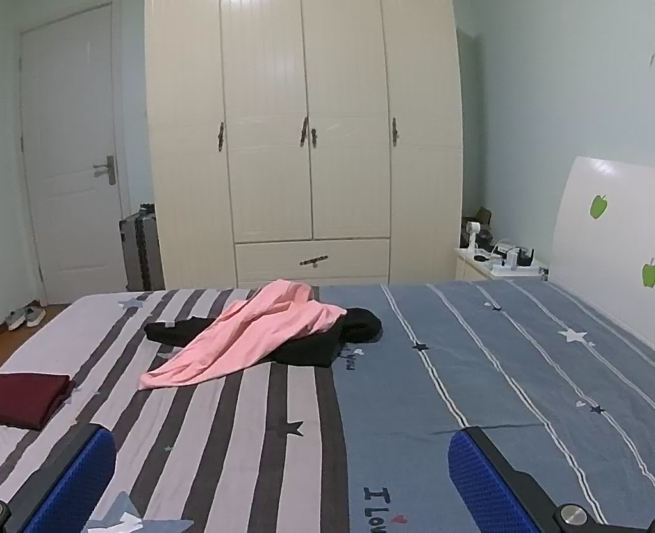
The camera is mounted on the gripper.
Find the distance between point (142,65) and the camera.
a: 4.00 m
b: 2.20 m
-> b
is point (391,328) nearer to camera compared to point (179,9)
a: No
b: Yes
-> b
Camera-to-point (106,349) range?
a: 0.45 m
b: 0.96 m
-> b
